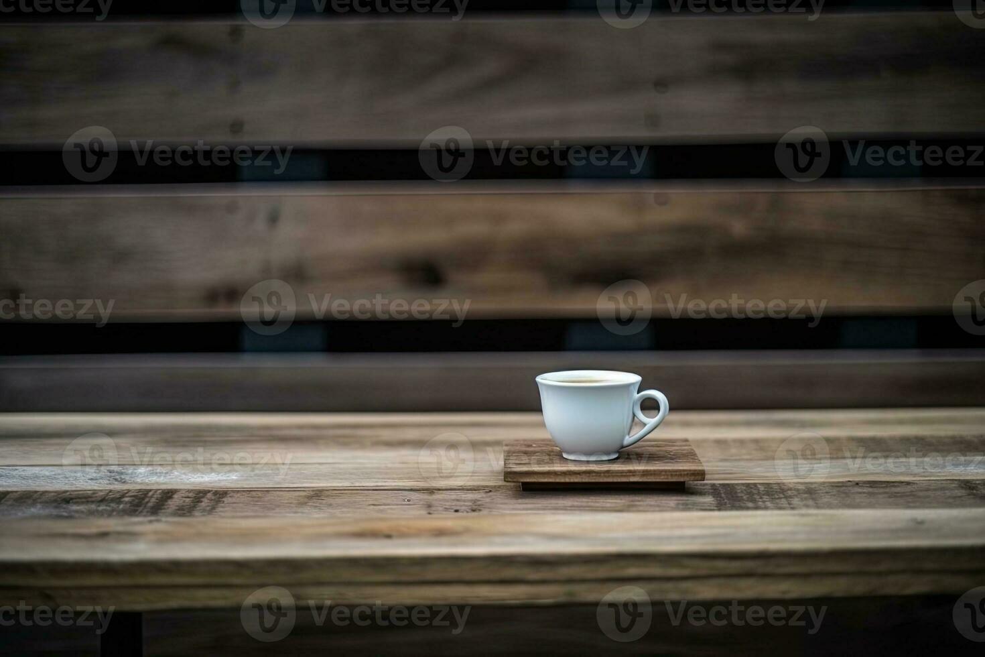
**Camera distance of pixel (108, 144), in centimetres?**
~127.8 centimetres

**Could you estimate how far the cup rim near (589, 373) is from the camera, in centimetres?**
~100.0 centimetres

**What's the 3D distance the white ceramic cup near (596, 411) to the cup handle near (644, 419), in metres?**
~0.057 metres

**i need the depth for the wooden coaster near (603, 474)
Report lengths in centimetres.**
~91.5 centimetres

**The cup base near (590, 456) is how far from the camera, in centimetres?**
~94.6 centimetres

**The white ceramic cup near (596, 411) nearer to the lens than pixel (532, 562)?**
nope

